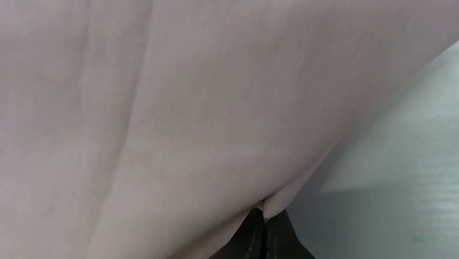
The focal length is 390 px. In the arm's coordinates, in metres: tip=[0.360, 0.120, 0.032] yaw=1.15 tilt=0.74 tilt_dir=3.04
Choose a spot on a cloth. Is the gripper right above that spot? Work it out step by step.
Cloth: pixel (166, 75)
Going straight down, the gripper lands at: (271, 215)
Offset right in the picture ≈ -0.039 m
Offset up in the picture ≈ 0.054 m
Picture right, in the arm's axes = (cos(yaw), sin(yaw)) = (cos(1.15), sin(1.15)) = (0.408, 0.913)
Picture up, in the arm's axes = (-sin(yaw), cos(yaw)) = (-0.913, 0.408)
Move = offset right × picture right + offset up × picture up = -0.039 × (0.408, 0.913) + 0.054 × (-0.913, 0.408) = (-0.065, -0.014) m
New position = tip + move = (0.360, 0.120) + (-0.065, -0.014) = (0.295, 0.106) m
Length of the move = √((-0.065)² + (-0.014)²) = 0.066 m
Lined up (within 0.02 m)? 0.066 ≥ 0.02, so no
